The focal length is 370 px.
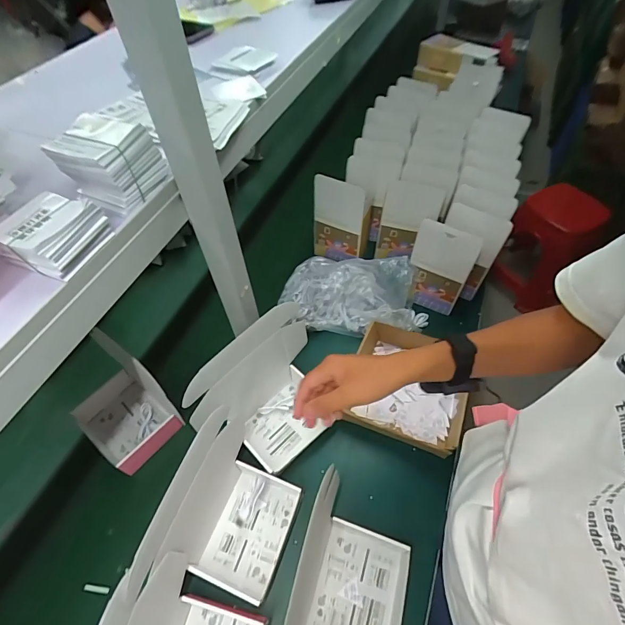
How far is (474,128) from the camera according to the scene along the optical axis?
87.9 cm

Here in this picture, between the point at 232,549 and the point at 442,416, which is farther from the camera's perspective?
the point at 442,416

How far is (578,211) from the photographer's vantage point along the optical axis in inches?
55.71

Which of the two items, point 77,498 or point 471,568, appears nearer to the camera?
point 471,568

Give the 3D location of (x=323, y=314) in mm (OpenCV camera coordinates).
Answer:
(24, 4, 815)

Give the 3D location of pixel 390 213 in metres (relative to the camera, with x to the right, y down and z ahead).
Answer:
(0.172, -0.217, 0.814)

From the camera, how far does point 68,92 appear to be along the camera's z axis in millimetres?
574

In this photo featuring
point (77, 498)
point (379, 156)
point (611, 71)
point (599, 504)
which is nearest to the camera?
point (599, 504)

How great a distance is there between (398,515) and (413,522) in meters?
0.027

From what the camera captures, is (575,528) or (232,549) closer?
(575,528)

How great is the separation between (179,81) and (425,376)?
1.287 ft

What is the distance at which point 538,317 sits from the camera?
43.7 cm

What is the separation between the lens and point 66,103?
23.02 inches

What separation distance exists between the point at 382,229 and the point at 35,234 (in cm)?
67.4

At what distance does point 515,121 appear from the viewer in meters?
0.887

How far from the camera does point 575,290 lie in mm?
367

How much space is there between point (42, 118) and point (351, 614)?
2.936 ft

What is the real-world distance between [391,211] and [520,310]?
1160mm

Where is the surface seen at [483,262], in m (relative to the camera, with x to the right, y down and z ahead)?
(0.344, -0.101, 0.749)

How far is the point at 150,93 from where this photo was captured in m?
0.343

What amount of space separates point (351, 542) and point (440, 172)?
71.3 cm

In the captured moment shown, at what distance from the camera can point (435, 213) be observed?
822 mm

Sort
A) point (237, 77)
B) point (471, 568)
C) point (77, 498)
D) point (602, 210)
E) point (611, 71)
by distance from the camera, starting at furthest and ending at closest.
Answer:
point (611, 71)
point (602, 210)
point (77, 498)
point (237, 77)
point (471, 568)
